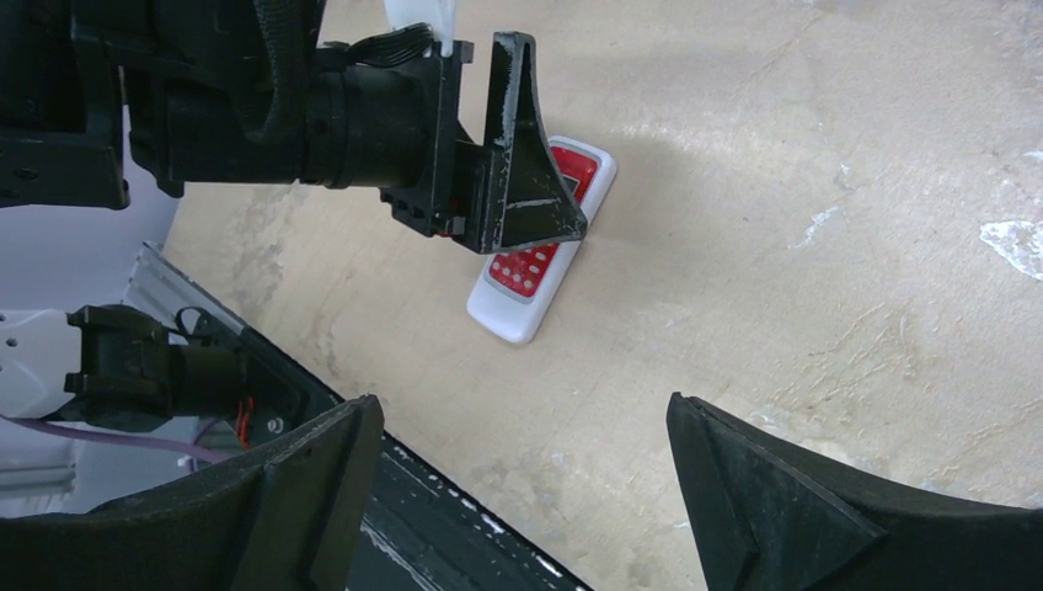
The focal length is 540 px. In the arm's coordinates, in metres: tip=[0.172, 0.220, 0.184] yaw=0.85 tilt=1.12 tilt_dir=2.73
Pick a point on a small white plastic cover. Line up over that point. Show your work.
Small white plastic cover: at (37, 335)
Spot straight below the gripper: (697, 409)
Offset right in the image ≈ -0.381 m
Offset up in the image ≈ 0.049 m
Image right, in the arm's axes = (cos(yaw), sin(yaw)) = (cos(0.85), sin(0.85)) = (0.660, 0.751)
Image up, in the arm's axes = (-sin(yaw), cos(yaw)) = (-0.751, 0.660)
Move = offset right × image right + offset up × image up = -0.381 × (0.660, 0.751) + 0.049 × (-0.751, 0.660) = (-0.288, -0.254) m
Goal = tip + move = (0.172, 0.220) + (-0.288, -0.254) = (-0.116, -0.034) m
Distance to move = √((-0.288)² + (-0.254)²) = 0.384 m
Lined up to begin with (within 0.02 m)? 0.384 ≥ 0.02, so no
